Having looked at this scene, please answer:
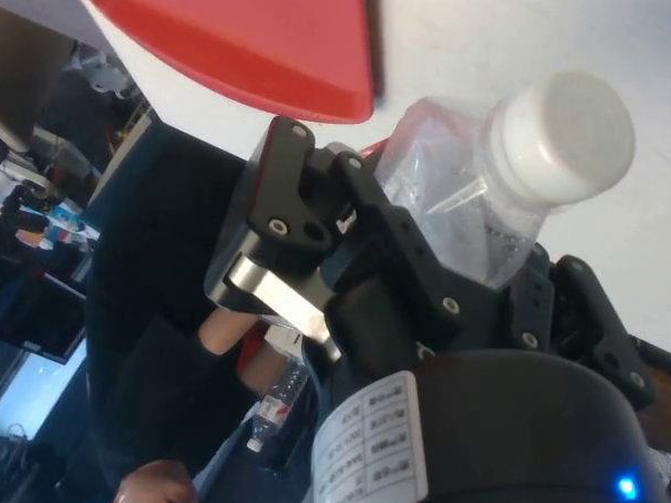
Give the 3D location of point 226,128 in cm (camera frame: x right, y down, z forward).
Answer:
(-11.3, -12.7, 70.4)

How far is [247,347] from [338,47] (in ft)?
4.624

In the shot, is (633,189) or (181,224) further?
(181,224)

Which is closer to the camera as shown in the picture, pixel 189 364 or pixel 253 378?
pixel 189 364

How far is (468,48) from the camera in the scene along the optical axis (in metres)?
0.392

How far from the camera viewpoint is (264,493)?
4496mm

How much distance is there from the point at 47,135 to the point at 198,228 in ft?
3.024

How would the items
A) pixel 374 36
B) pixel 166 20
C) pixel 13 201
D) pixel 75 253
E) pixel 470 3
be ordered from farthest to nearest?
pixel 75 253
pixel 13 201
pixel 166 20
pixel 374 36
pixel 470 3

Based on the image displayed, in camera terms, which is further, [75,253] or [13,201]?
[75,253]

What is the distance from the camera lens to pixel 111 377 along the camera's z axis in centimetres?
158.3

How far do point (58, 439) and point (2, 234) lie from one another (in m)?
2.962

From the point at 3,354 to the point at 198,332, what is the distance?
13.245 ft

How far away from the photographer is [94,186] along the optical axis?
8.093 feet

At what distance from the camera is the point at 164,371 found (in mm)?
1496

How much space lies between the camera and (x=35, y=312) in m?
2.946

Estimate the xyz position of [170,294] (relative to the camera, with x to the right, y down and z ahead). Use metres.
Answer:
(-0.391, 0.103, 1.606)

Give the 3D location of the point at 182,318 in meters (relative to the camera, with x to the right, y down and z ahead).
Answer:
(-0.357, 0.157, 1.585)

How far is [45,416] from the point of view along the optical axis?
194.76 inches

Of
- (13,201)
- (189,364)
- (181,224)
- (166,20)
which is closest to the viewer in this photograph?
(166,20)

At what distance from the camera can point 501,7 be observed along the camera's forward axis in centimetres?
35.0

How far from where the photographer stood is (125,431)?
151.8 cm

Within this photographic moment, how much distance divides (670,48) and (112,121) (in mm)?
2420

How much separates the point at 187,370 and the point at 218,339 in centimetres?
9.9
